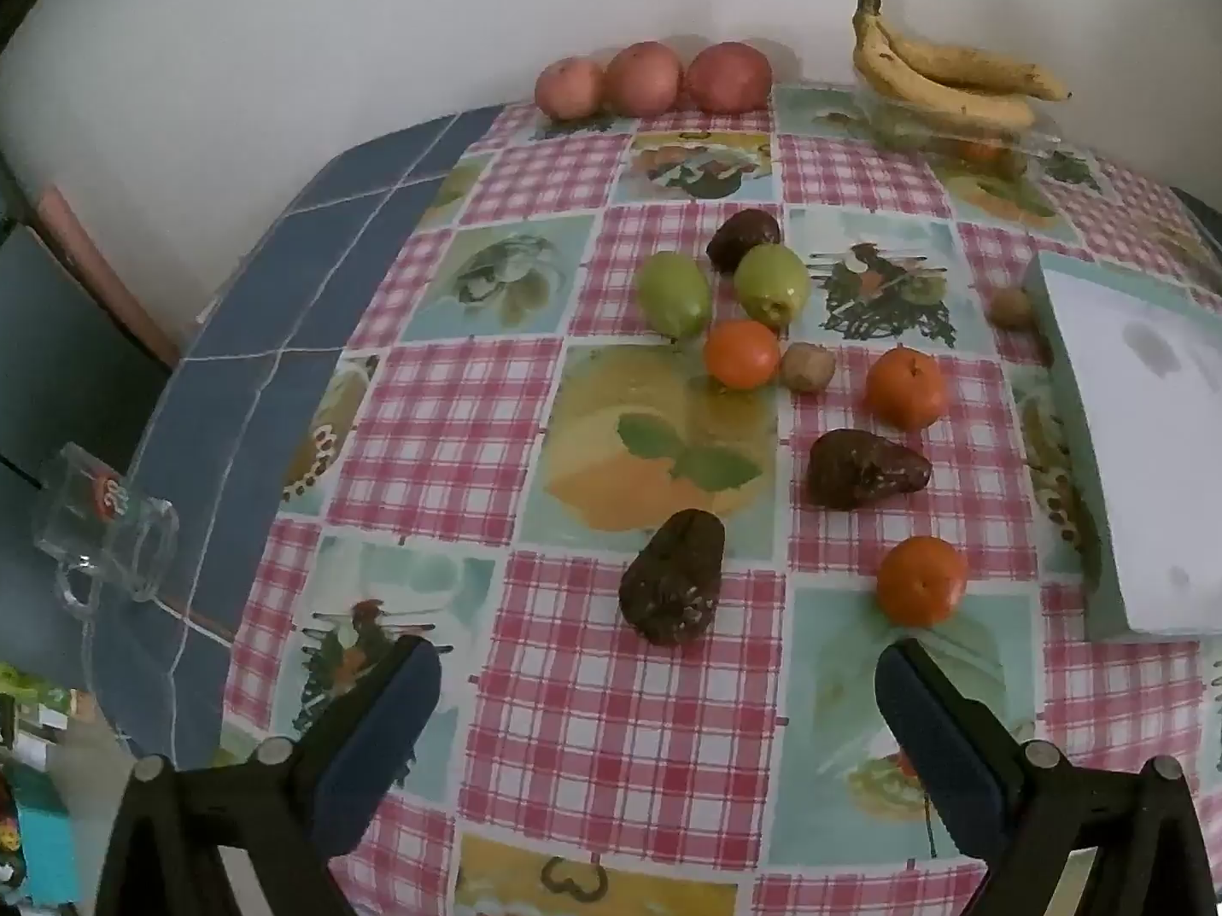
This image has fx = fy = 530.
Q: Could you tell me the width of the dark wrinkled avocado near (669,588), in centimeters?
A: about 3.5 cm
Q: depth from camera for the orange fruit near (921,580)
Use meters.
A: about 0.178 m
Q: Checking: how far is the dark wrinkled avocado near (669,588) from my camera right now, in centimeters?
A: about 18.9 cm
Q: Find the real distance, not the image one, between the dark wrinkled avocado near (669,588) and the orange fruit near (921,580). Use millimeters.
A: about 96 mm
